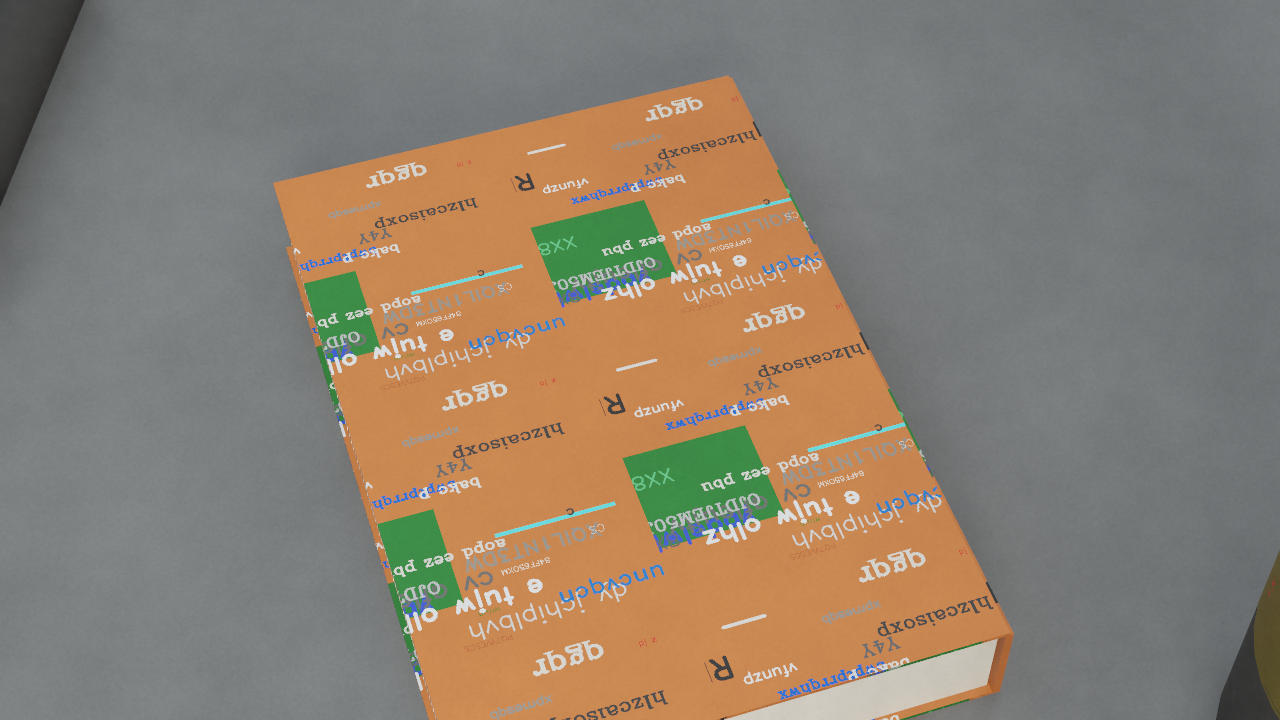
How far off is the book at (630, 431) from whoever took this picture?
51.3 cm

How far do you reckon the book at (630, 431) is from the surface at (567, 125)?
10.3 cm

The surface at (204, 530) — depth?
52.7 cm

